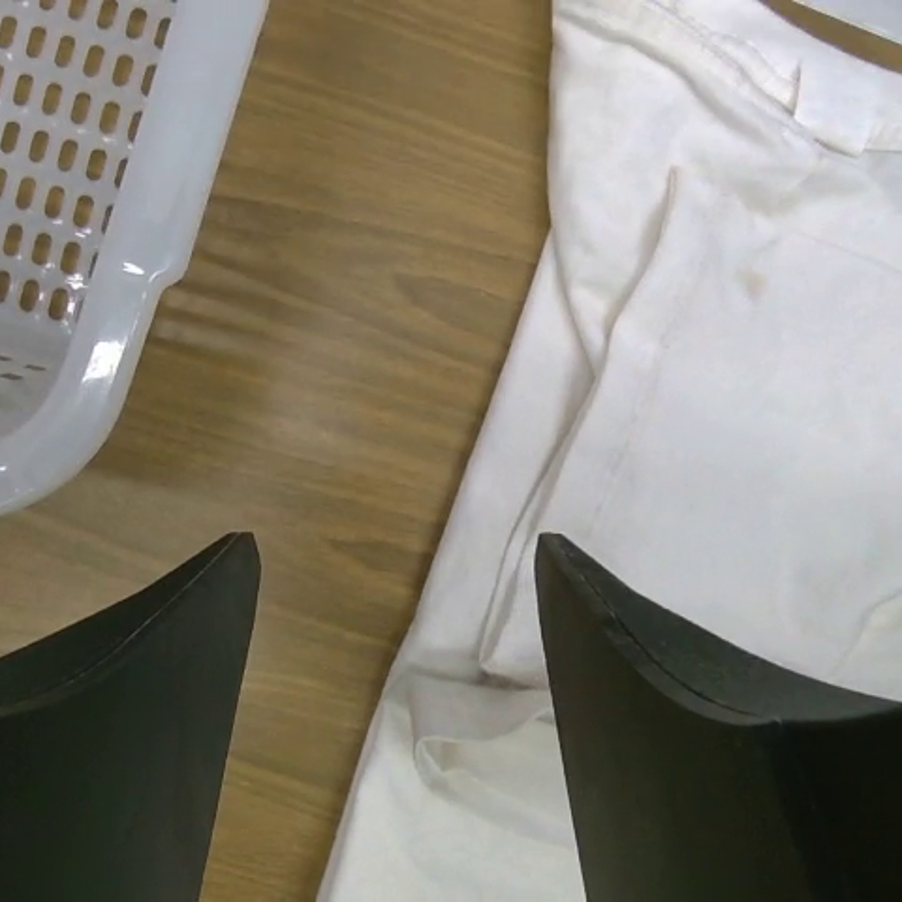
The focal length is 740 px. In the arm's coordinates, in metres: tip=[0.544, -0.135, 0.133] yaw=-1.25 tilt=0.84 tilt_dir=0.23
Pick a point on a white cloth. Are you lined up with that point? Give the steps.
White cloth: at (756, 403)
Where the gripper would land if lowered straight down: (376, 502)
Offset right in the picture: about 0.137 m
Offset up in the picture: about 0.035 m
Picture right, in the arm's axes = (cos(yaw), sin(yaw)) = (cos(-1.25), sin(-1.25)) = (0.315, -0.949)
Picture up, in the arm's axes = (-sin(yaw), cos(yaw)) = (0.949, 0.315)
Move = offset right * picture right + offset up * picture up = 0.137 * (0.315, -0.949) + 0.035 * (0.949, 0.315) = (0.076, -0.119) m
Target = tip + move = (0.544, -0.135) + (0.076, -0.119) = (0.620, -0.254) m
Length of the move = sqrt(0.076^2 + (-0.119)^2) = 0.141 m
Lined up (within 0.02 m)? 0.141 >= 0.02, so no
